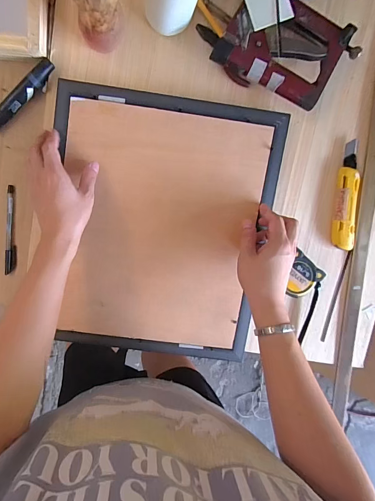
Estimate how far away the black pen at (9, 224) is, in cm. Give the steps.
Edges: (9, 184), (9, 274)
True span parallel to the image plane ≈ 14.4 cm
Span in the image = 274 - 184 = 90 px
Focal length ≈ 310 px
Distance = focal length × true span / span in the image = 310 × 14.4 / 90 = 49.6 cm
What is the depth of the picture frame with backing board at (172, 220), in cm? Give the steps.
Edges: (170, 95), (170, 352)
True span parallel to the image plane ≈ 40.0 cm
Span in the image = 352 - 95 = 257 px
Distance = focal length × true span / span in the image = 310 × 40.0 / 257 = 48.2 cm
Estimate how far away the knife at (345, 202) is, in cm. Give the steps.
Edges: (351, 139), (341, 249)
True span parallel to the image plane ≈ 17.5 cm
Span in the image = √((351 - 341)² + (249 - 139)²) = 110 px
Distance = focal length × true span / span in the image = 310 × 17.5 / 110 = 49.3 cm
